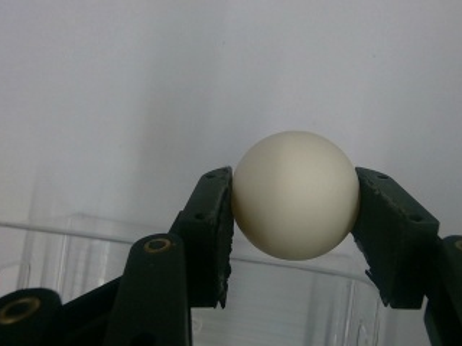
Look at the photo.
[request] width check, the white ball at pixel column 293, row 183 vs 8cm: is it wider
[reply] nope
